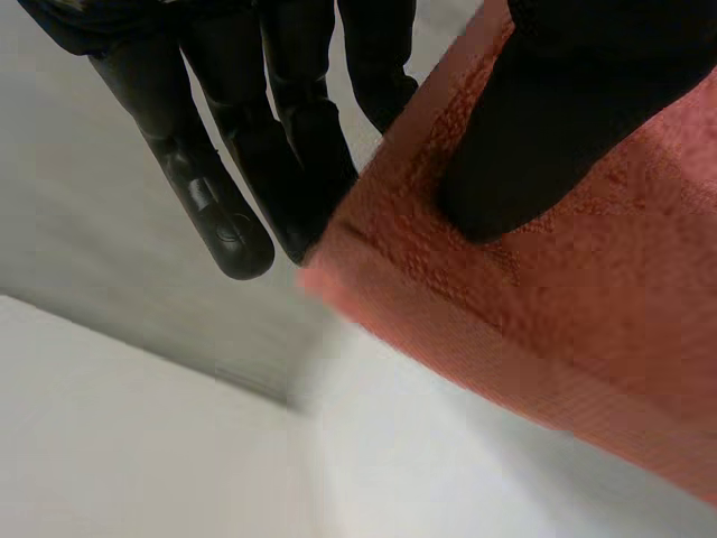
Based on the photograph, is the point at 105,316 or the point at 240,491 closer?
the point at 240,491

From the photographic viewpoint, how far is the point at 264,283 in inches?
25.09

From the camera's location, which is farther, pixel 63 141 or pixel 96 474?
pixel 63 141

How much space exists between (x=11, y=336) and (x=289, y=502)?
0.369 meters

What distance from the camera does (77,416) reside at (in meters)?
0.453

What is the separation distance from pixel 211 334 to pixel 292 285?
0.137 metres

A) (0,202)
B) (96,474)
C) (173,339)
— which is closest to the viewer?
(96,474)

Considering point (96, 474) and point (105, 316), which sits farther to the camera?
point (105, 316)

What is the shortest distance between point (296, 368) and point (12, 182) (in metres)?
0.432

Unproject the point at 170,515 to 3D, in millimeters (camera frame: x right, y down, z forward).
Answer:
(-178, 228, 410)

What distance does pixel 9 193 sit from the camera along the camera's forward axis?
0.519 metres

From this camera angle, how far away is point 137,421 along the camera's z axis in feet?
1.587

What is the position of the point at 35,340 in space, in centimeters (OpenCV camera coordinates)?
(-38.1, 7.9, 51.3)

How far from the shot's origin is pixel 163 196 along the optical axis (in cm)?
56.7

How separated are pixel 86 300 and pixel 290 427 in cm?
32.1

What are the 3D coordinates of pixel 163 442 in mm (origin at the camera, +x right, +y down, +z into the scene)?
(-216, 186, 479)

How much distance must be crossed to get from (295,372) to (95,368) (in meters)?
0.266

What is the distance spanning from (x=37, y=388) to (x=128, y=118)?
324 mm

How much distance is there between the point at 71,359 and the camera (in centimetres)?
51.5

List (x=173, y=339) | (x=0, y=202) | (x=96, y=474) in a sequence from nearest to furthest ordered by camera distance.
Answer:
(x=96, y=474)
(x=0, y=202)
(x=173, y=339)

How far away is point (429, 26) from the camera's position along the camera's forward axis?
23.86 inches

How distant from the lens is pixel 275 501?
485 millimetres

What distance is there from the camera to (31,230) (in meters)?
0.536
